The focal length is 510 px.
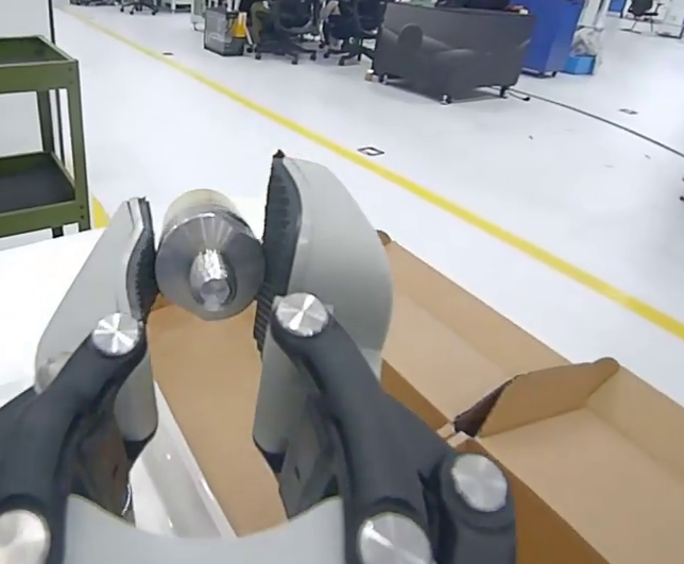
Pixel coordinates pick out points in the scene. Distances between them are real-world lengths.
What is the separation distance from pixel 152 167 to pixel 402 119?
5.325ft

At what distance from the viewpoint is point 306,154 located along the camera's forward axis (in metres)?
2.530

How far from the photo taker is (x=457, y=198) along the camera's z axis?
231.7 cm

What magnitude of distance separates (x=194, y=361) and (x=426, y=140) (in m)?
2.563

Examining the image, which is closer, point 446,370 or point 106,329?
point 106,329

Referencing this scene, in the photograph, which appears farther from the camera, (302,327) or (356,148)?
(356,148)

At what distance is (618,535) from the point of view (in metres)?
0.411

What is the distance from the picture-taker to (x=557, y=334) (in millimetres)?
1654

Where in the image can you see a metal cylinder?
(207,280)

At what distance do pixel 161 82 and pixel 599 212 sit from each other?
111.04 inches

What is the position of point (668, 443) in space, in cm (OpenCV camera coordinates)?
(29.9, 14.8, 55.0)

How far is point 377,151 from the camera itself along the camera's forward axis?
2.672m

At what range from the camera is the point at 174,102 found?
3003 millimetres

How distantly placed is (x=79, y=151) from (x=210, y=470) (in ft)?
2.737

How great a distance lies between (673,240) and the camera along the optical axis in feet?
7.335

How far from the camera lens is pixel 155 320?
0.576m

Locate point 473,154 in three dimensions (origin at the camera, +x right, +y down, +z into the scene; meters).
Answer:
(0.673, -0.670, 2.779)

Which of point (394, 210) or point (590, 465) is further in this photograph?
point (394, 210)
